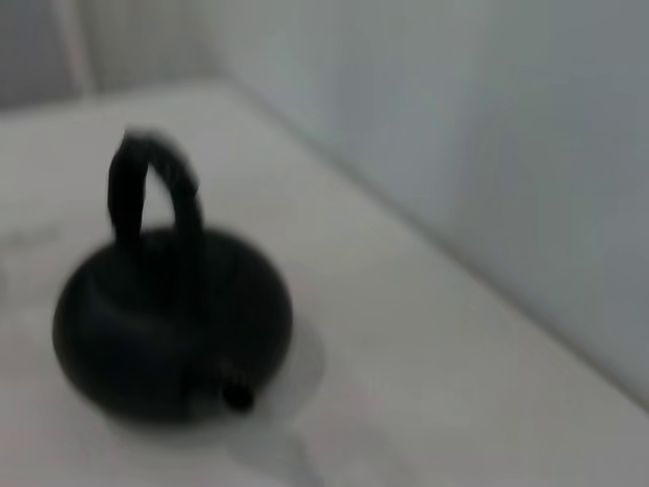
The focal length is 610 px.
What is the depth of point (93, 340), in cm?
31.5
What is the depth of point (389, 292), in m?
0.46
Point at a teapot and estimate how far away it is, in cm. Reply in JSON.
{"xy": [173, 325], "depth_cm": 31.2}
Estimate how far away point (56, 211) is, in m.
0.55
